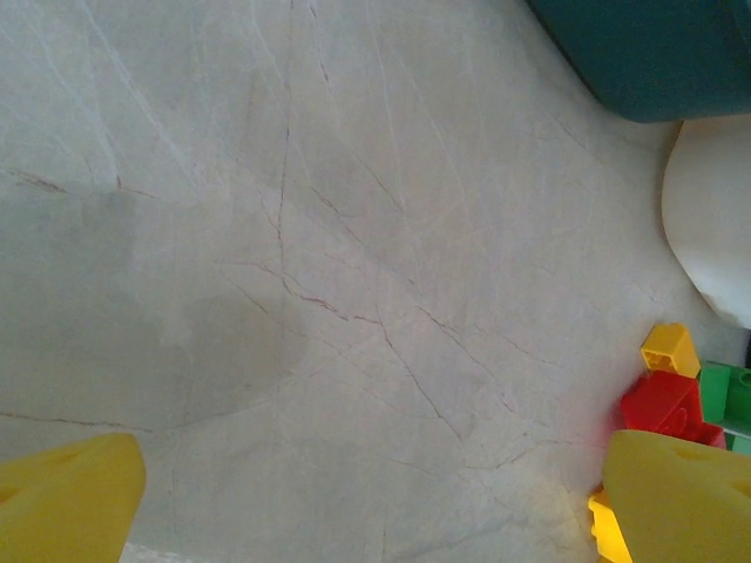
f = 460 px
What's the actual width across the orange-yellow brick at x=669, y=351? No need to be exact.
~1 inch
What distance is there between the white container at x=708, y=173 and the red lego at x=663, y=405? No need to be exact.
~4 inches
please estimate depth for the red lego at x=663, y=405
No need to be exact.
~8 inches
